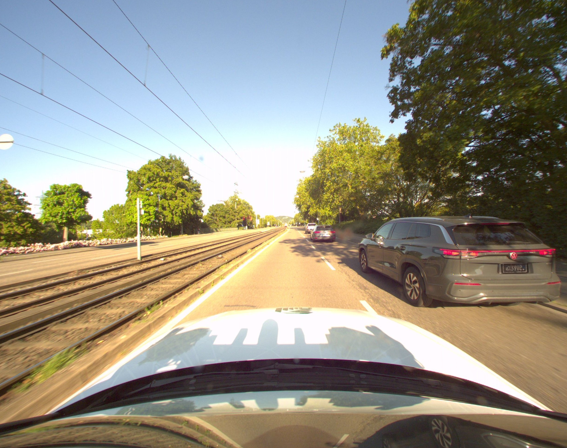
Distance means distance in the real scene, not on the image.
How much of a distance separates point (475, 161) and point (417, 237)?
7332mm

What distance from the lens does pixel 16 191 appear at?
29.7m

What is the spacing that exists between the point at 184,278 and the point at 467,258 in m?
8.02

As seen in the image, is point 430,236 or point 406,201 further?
point 406,201

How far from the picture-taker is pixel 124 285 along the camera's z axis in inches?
276

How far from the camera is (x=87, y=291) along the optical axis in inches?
244

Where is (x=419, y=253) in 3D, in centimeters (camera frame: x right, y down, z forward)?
(236, 50, 383)

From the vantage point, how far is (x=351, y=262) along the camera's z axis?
855 cm

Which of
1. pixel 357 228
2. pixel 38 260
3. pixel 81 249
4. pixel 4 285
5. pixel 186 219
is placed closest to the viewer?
pixel 4 285

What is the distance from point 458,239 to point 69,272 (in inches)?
491

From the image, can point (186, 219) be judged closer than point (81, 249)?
No

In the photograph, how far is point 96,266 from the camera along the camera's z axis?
11.3 m

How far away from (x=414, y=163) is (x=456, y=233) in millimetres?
10577

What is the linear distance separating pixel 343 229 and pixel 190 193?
31.4 m

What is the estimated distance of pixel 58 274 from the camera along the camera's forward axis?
8.70m

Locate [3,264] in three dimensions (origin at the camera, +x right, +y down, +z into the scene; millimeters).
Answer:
(-17097, 2438, 14357)

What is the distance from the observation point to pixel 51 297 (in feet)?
19.2

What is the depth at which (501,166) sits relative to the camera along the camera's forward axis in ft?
28.9

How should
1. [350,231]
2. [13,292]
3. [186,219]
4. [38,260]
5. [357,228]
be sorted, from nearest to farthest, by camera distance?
[13,292]
[38,260]
[357,228]
[350,231]
[186,219]

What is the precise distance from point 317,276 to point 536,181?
330 inches

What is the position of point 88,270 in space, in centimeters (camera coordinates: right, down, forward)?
(-817, 194, 972)

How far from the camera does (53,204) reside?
883 inches

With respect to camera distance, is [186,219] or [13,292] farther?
[186,219]
